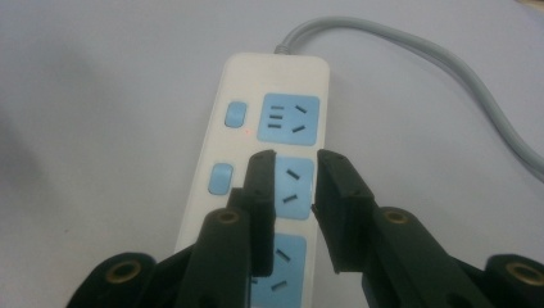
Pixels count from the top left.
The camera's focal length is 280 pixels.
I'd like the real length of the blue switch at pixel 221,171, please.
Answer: 1.7 cm.
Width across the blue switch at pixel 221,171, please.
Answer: 1.2 cm.
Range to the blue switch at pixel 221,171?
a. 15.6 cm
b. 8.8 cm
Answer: a
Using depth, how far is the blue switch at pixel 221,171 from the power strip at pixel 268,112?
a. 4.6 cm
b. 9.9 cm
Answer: a
